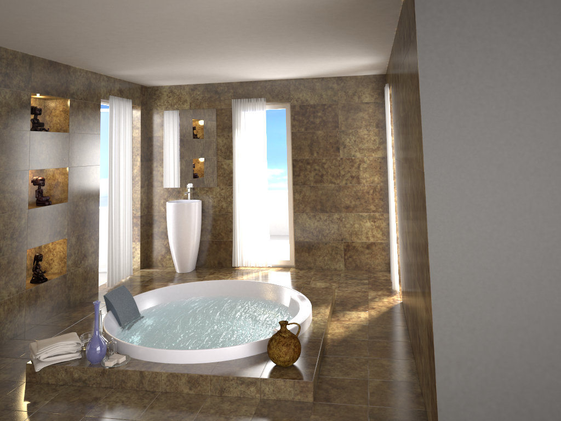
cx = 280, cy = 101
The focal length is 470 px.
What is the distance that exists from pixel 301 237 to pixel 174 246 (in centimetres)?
164

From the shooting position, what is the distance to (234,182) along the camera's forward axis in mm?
6387

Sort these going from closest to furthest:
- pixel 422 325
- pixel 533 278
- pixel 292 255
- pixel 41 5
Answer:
pixel 533 278
pixel 422 325
pixel 41 5
pixel 292 255

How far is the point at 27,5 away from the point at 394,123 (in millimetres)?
3316

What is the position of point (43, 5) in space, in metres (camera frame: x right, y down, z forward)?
(-1.50, -0.61, 2.99)

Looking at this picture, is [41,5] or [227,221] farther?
[227,221]

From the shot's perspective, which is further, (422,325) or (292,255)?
(292,255)

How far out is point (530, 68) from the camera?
230 cm

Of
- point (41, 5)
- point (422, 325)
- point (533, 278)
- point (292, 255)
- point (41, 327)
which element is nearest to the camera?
point (533, 278)

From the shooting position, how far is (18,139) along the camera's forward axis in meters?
4.24

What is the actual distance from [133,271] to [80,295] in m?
1.26

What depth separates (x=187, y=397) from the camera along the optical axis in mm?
3020

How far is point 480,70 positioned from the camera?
7.66 ft

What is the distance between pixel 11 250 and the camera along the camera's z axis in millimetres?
4100

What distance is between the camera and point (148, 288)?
5.02m

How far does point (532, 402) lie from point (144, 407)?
2182mm

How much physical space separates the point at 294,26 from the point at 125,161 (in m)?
3.39

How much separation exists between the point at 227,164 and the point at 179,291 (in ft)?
6.57

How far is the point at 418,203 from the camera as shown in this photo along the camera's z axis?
106 inches

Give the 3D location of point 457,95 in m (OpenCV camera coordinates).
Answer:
(0.88, -0.03, 2.34)

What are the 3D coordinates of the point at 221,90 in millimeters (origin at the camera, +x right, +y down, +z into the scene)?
(-826, -150, 6576)

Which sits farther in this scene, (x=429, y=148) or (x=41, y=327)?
(x=41, y=327)

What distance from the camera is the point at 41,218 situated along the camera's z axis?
177 inches
